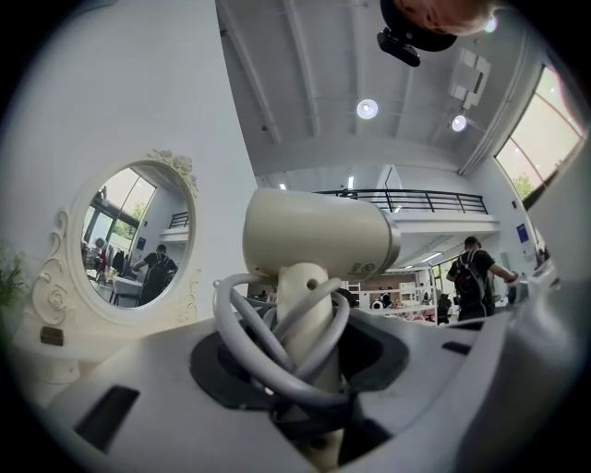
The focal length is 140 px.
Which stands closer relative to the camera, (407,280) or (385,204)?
(385,204)

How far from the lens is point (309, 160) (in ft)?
14.228

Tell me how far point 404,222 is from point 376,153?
8.795 ft

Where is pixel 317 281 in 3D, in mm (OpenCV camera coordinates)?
(13, 30, 93)

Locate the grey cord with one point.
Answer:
(242,337)

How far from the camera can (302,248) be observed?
94mm

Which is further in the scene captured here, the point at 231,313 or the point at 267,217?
the point at 267,217

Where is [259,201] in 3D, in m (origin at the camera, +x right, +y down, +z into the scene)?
(-0.027, -0.026, 0.097)

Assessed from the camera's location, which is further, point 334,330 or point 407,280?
point 407,280

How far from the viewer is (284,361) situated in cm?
6.5

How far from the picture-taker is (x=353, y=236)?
0.098 metres

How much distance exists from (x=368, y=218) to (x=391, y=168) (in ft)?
17.989

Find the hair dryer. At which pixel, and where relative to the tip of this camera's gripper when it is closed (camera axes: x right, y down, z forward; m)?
[319,236], offset (0.007, -0.055, -0.015)

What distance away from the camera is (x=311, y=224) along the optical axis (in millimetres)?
95

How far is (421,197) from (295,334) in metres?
4.668

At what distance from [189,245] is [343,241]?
0.725 metres

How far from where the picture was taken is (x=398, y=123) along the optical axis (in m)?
2.968

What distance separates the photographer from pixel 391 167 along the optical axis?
3.964m

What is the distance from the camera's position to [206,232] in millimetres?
660
